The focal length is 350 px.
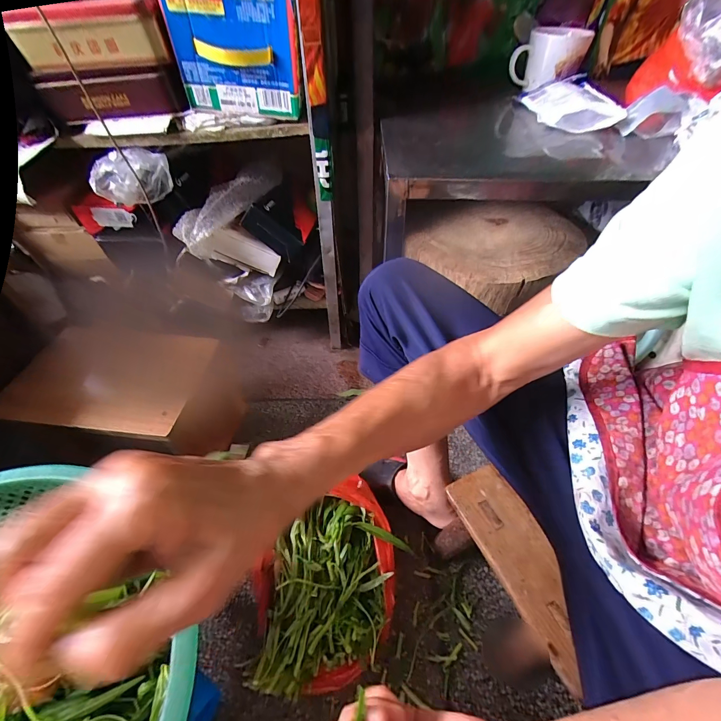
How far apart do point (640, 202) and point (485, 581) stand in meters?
0.584

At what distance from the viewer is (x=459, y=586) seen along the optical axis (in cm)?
56.3

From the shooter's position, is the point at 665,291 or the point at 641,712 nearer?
the point at 665,291

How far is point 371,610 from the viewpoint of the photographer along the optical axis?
0.483m

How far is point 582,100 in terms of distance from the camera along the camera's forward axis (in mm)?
508

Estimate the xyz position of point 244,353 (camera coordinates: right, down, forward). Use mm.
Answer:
(-302, -17, 904)

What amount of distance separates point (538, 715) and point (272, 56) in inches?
39.09

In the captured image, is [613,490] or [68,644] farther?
[613,490]

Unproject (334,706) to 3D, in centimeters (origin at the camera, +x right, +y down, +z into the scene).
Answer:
(-3.6, 47.6, 47.5)

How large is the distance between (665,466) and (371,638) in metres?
0.408

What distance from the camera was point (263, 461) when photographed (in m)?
0.199

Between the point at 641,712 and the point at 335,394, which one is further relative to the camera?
the point at 335,394

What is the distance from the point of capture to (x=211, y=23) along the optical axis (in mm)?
495

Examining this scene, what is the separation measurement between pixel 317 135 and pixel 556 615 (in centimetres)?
71.6

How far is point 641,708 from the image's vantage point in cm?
22.1

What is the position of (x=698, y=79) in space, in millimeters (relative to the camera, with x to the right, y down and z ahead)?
(502, -417, 514)

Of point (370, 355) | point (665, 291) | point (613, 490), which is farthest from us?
point (370, 355)

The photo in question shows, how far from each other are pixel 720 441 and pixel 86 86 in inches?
34.68

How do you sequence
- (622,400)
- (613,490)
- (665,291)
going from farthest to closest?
1. (622,400)
2. (613,490)
3. (665,291)

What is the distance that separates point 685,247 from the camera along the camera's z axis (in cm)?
18.5

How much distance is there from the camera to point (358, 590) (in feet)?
1.644

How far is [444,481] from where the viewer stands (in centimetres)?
54.3

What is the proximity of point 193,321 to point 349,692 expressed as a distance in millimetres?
835
